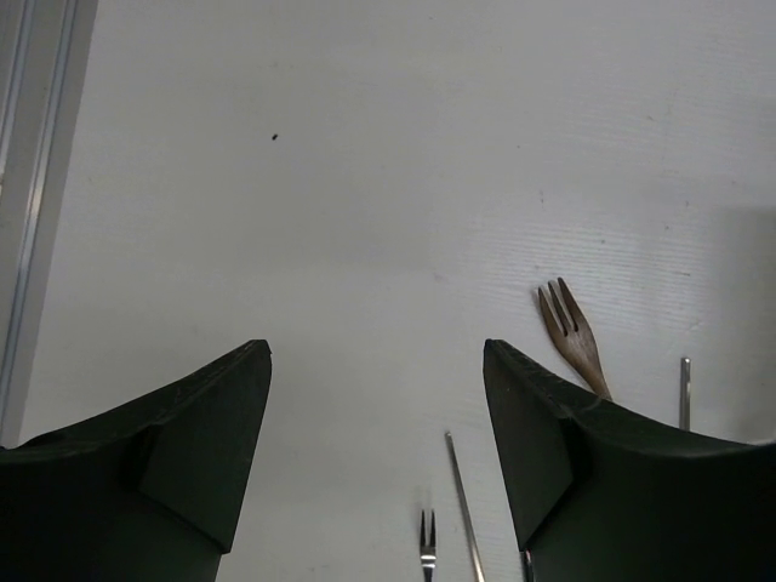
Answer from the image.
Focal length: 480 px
Would turning the camera left reduce the error in centring the wooden fork at (572, 338)?
no
To bring the wooden fork at (572, 338) within the gripper's grasp, should the gripper travel toward the camera image's left side?
no
